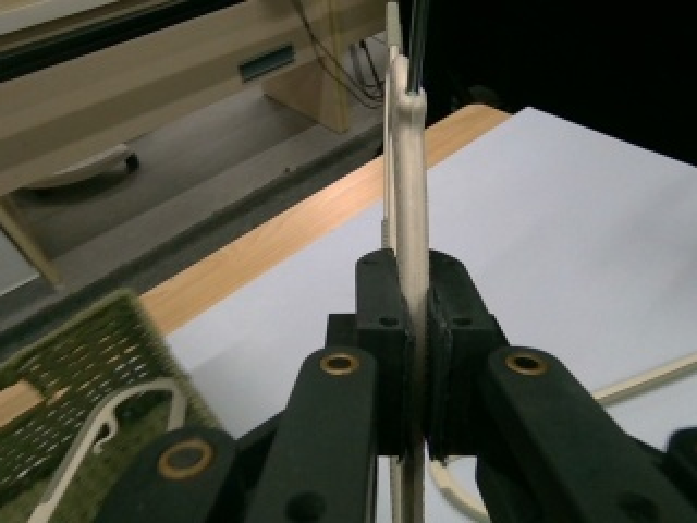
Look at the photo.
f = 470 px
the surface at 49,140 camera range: 50 in.
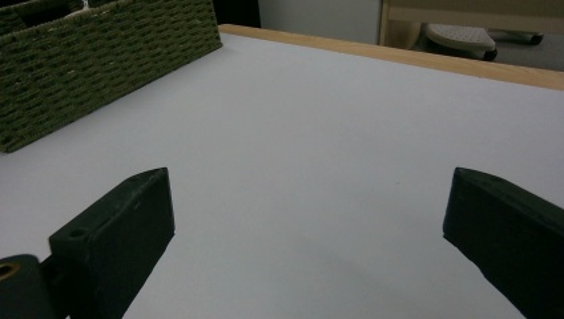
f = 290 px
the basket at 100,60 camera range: 16 in.
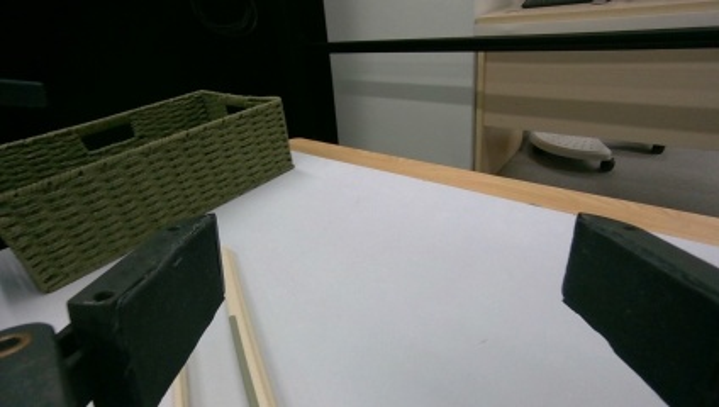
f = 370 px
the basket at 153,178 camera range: 18 in.
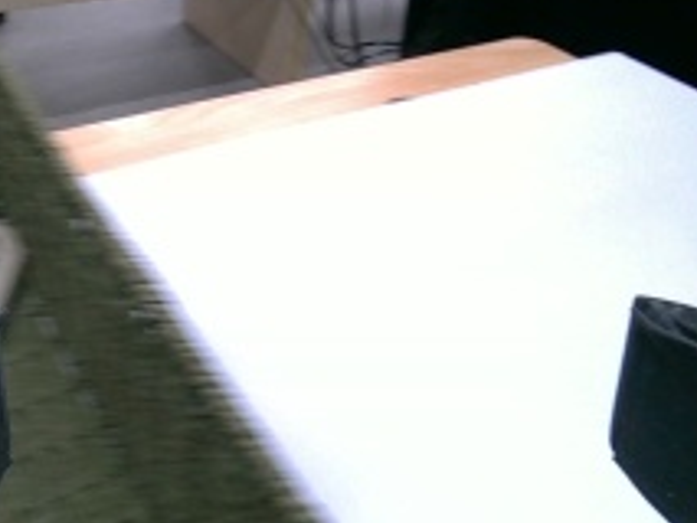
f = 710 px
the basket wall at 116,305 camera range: 9 in.
